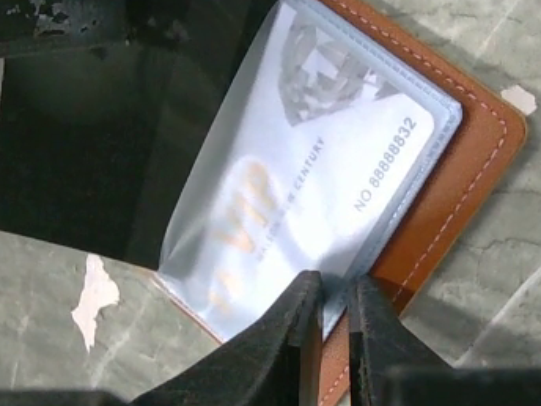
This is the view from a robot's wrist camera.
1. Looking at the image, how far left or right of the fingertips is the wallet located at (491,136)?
Right 1.2 inches.
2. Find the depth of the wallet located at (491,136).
5.1 inches.
